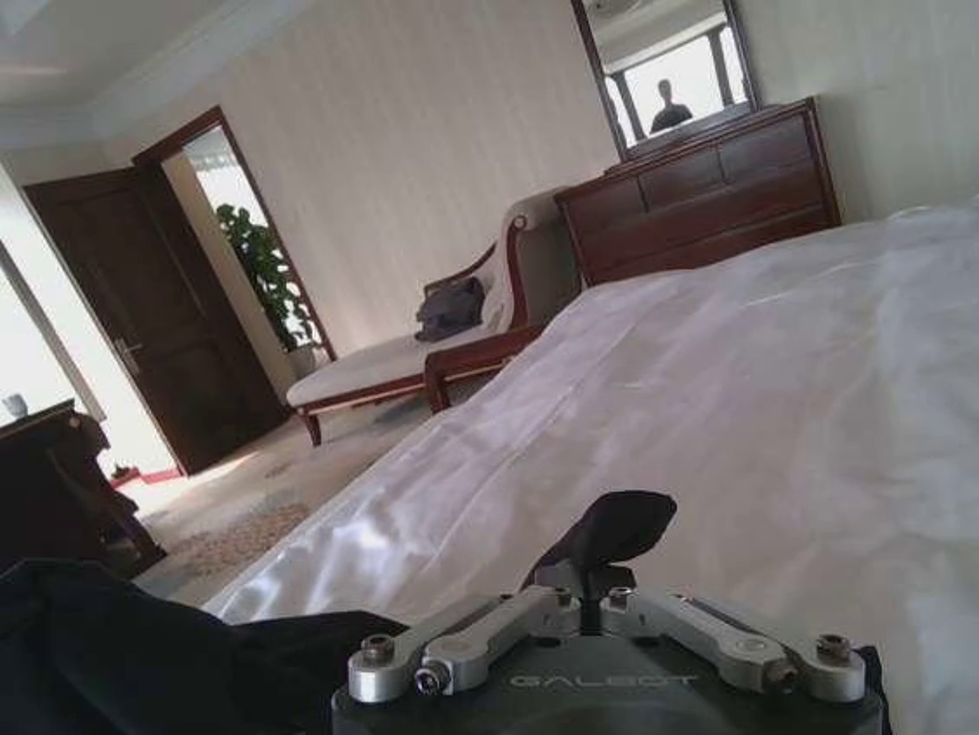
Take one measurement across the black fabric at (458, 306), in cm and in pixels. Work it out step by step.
True size ≈ 36.5 cm
Edge pixels: (421, 321), (484, 296)
Size in pixels = √((484 - 421)² + (321 - 296)²) = 68 px
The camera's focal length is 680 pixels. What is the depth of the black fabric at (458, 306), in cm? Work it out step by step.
Depth = focal length · true size / size in pixels = 680 · 36.5 / 68 = 365.0 cm
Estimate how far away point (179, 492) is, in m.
4.203
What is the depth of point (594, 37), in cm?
320.8
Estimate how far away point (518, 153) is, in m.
3.633
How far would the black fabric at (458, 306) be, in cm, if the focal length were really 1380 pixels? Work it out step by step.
Depth = focal length · true size / size in pixels = 1380 · 36.5 / 68 = 740.7 cm
